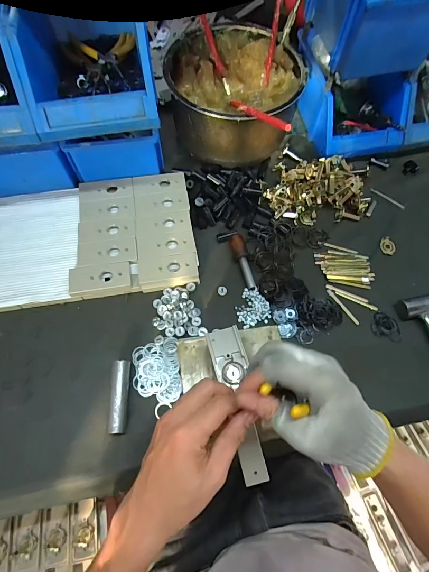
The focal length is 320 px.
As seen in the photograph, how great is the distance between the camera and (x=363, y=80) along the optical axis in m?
0.63

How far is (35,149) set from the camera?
492mm

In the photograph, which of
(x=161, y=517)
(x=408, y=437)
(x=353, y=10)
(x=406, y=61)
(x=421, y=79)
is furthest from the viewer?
(x=408, y=437)

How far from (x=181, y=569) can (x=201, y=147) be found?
2.165 ft

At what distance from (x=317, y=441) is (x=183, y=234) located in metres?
0.37

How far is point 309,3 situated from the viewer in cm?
55.7

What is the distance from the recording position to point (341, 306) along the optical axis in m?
0.51

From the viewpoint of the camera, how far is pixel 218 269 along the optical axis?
0.54 m

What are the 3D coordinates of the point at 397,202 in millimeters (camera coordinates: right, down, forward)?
(337, -154, 597)

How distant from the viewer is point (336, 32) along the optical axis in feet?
1.61

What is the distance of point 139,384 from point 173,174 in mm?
369

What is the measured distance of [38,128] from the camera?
1.336 ft

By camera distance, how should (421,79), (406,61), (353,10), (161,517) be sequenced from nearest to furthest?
1. (161,517)
2. (353,10)
3. (406,61)
4. (421,79)

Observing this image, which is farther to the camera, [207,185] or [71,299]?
[207,185]

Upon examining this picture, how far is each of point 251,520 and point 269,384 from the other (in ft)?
1.05

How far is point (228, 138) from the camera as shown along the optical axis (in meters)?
0.54

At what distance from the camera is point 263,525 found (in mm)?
465

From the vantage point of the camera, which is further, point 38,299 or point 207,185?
point 207,185

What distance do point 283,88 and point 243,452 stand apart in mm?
583

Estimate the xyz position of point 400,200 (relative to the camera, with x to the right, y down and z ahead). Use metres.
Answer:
(0.346, -0.159, 0.604)

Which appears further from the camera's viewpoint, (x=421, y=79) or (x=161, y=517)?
(x=421, y=79)

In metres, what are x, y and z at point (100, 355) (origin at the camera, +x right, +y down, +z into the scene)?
(-0.169, 0.103, 0.479)

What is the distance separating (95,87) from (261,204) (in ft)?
1.05
